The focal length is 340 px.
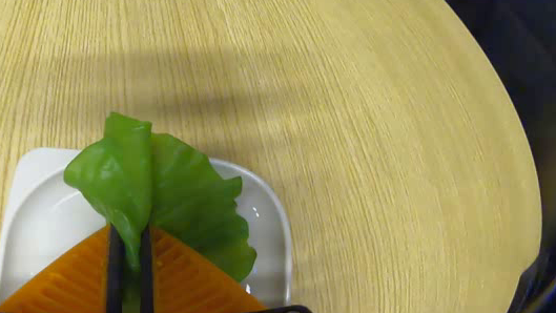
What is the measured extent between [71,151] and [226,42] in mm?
132

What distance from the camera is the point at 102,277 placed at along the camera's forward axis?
0.322ft

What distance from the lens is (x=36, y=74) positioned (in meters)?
0.168

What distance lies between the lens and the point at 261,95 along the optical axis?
0.698ft

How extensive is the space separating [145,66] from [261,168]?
0.332ft

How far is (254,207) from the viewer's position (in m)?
0.180

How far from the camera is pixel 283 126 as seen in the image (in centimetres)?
20.9

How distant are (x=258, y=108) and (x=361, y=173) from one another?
8.0 cm

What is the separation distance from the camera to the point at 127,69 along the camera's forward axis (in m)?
0.190

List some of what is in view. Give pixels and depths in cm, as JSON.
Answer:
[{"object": "white tray", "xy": [38, 214], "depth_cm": 14.2}, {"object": "greens", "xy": [157, 187], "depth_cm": 14.3}]

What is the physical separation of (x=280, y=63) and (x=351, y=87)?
5.5cm

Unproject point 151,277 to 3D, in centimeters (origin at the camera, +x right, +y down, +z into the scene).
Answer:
(-3.7, 4.7, 10.3)

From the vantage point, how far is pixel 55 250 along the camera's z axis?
0.142m

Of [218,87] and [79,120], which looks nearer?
[79,120]

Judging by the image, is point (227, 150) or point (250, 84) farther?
point (250, 84)

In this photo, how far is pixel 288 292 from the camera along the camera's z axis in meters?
0.166

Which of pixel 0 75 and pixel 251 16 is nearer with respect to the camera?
pixel 0 75

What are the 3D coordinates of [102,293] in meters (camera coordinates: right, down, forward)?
(-0.047, 0.051, 0.089)
